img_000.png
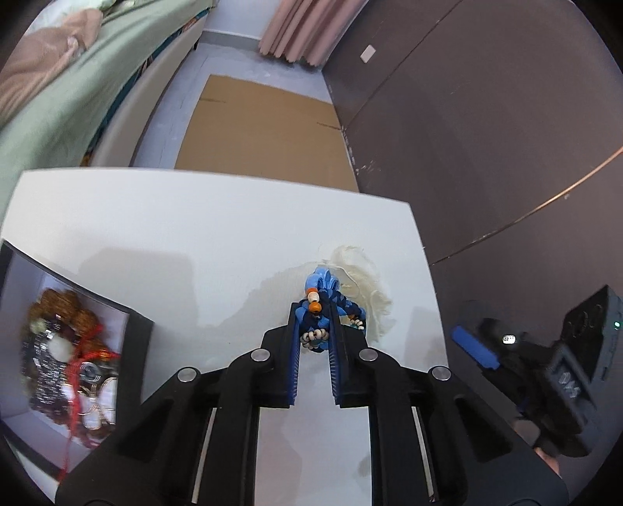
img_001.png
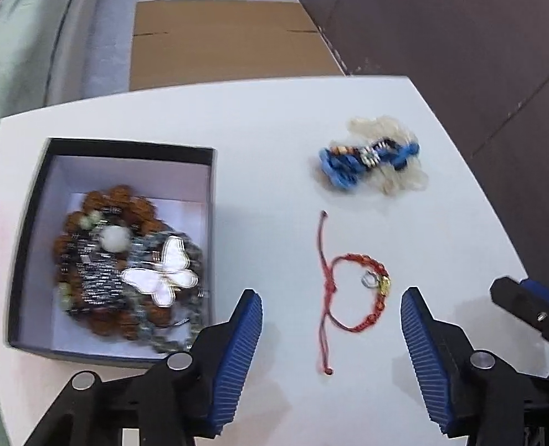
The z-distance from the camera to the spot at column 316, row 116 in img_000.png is 40.6 inches.
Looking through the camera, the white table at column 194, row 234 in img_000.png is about 6.2 inches away.
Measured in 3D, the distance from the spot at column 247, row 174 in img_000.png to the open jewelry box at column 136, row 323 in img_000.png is 28.4 inches.
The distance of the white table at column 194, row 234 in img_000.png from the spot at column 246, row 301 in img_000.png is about 2.4 inches.
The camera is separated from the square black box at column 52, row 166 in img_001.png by 6.7 inches.
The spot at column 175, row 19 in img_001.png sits 39.8 inches from the camera.
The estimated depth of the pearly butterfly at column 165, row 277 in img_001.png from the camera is 7.2 inches.
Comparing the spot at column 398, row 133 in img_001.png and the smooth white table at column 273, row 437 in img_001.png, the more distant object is the spot at column 398, row 133 in img_001.png.
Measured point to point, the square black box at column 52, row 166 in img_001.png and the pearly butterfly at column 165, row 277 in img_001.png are 3.8 inches apart.
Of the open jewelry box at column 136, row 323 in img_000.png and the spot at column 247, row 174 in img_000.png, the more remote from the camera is the spot at column 247, row 174 in img_000.png.
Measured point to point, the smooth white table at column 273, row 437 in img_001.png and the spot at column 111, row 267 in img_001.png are 5.4 inches apart.
